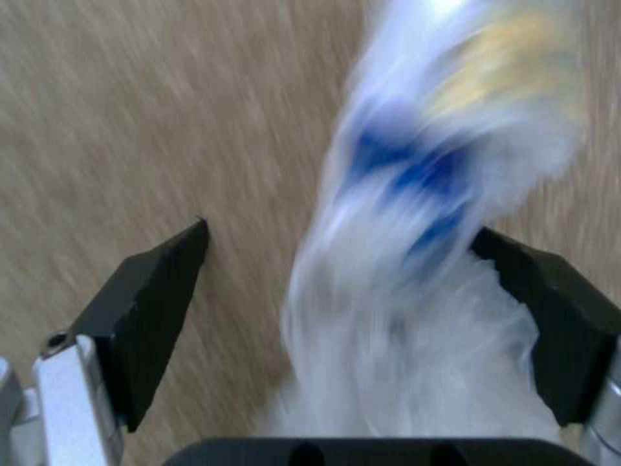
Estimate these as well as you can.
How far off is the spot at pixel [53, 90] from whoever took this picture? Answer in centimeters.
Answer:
10.3
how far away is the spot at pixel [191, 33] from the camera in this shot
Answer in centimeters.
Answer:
10.9
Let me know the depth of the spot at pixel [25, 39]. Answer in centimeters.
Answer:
10.1
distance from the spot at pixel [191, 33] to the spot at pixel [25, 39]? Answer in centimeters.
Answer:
5.3
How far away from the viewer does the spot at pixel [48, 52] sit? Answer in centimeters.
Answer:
10.2
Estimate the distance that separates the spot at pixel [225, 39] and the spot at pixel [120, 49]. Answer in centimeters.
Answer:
3.6
